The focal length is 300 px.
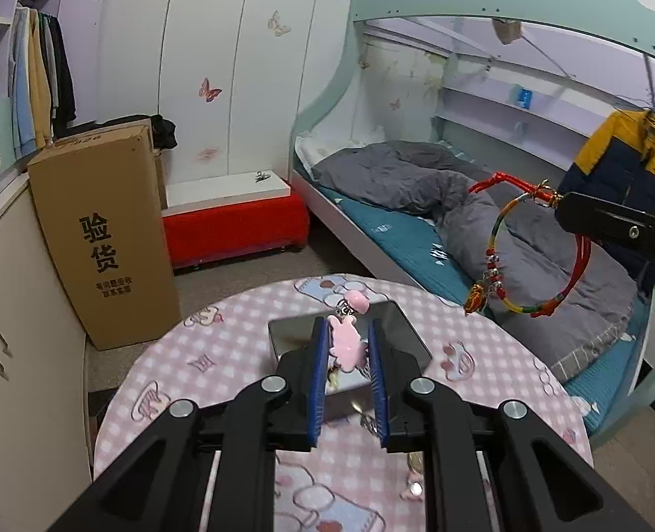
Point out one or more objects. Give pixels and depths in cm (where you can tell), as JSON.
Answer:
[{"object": "metal tin", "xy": [403, 328], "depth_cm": 31.1}, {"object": "pink charm", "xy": [348, 348], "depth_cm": 12.4}, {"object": "checked table", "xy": [494, 382], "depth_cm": 32.3}, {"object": "colourful bracelet", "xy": [504, 244]}]

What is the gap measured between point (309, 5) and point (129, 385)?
180.8 cm

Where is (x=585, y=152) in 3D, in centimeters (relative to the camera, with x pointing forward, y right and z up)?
(97.4, 121.7, 53.0)

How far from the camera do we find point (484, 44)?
1.47m

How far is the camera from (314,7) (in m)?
1.22

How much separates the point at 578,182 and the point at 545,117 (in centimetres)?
49.7

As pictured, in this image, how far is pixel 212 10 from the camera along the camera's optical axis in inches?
39.97

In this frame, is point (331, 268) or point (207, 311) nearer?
point (207, 311)

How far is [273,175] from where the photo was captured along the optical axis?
65.27 inches

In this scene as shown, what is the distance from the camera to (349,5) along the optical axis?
4.176 ft

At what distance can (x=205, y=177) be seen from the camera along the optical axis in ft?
5.13

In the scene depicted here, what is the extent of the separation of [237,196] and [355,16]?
1235 mm

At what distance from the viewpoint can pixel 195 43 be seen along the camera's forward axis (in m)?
1.10

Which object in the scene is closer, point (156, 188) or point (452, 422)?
point (452, 422)

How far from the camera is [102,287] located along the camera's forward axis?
892 mm

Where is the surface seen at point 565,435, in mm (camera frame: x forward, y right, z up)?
(244, 289, -219)

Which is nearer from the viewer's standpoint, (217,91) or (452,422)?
(452,422)

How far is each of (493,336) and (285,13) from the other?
1715 millimetres
